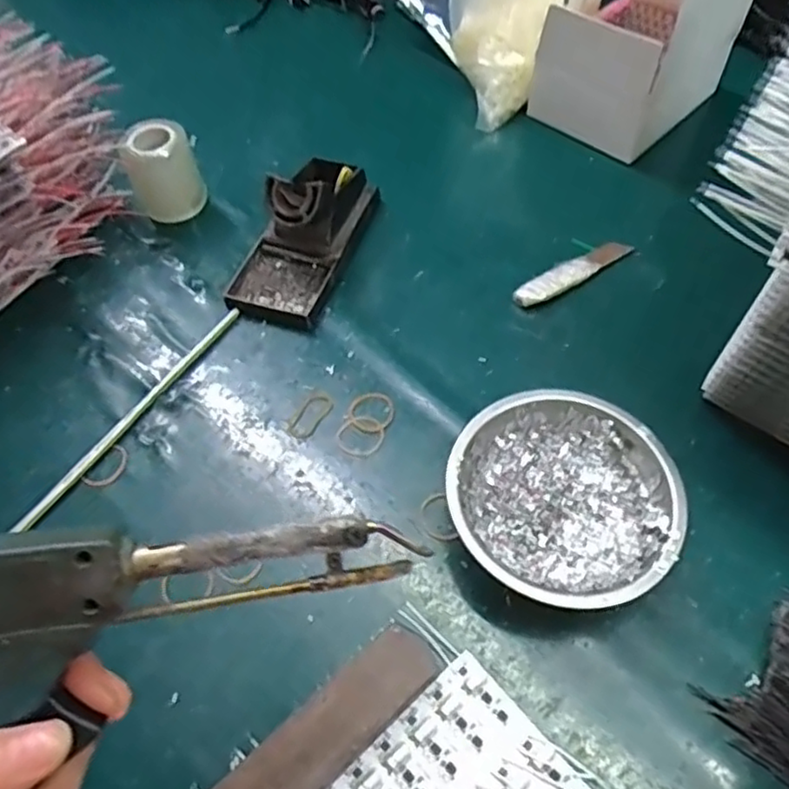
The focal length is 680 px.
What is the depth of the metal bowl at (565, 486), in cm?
38.7
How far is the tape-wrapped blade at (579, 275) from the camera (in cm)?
49.9
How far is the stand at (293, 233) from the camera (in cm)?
49.9
